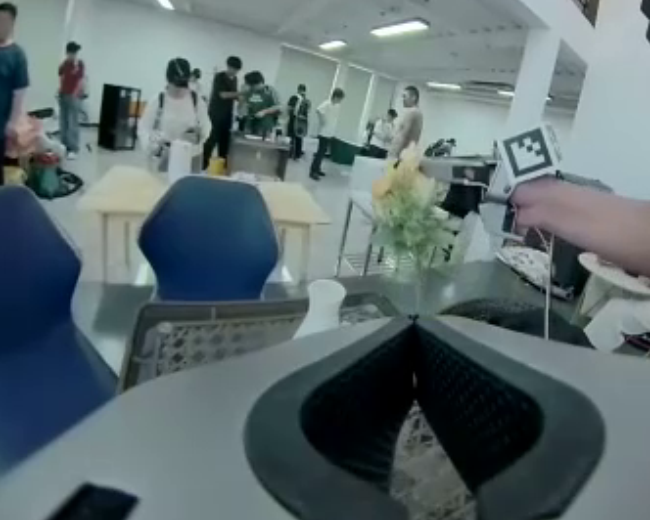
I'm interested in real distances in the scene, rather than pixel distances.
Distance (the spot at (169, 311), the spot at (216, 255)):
35 cm
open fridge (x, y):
can't see any open fridge
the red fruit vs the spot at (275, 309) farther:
not in the image
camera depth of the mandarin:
not visible
